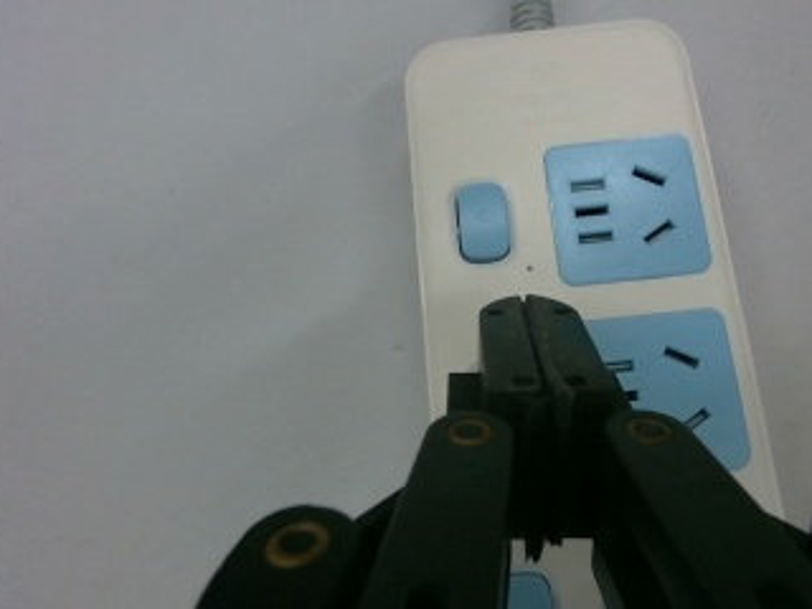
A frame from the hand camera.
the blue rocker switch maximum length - 0.02 metres.
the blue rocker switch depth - 0.13 metres.
